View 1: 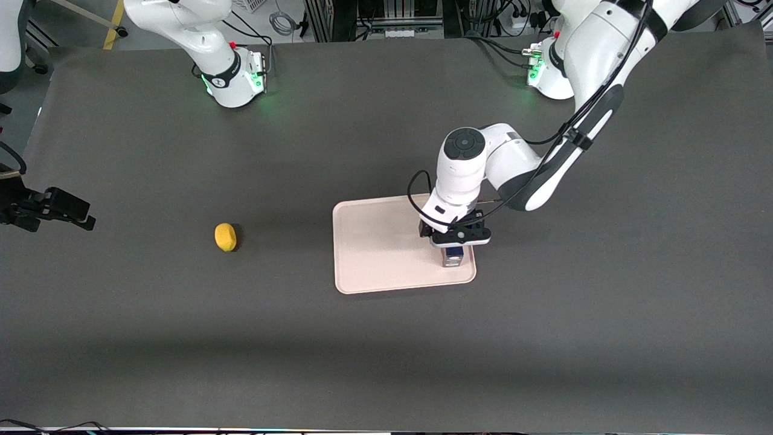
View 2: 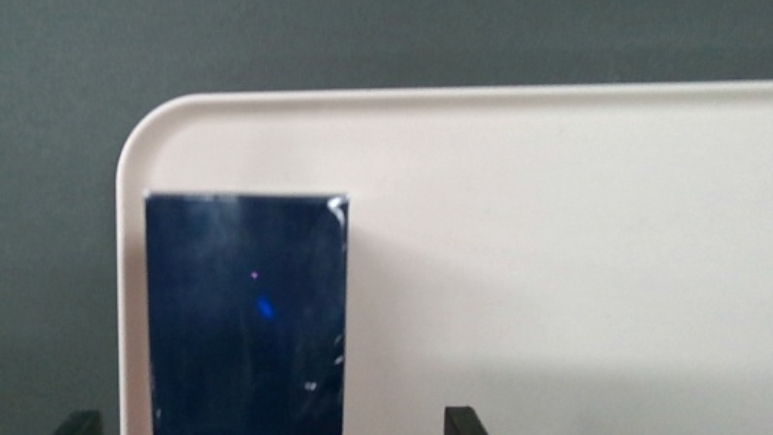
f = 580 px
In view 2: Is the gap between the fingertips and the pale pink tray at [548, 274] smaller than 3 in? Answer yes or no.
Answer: no
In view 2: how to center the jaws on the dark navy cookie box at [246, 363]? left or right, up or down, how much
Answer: left by 0.3 in; up by 0.3 in
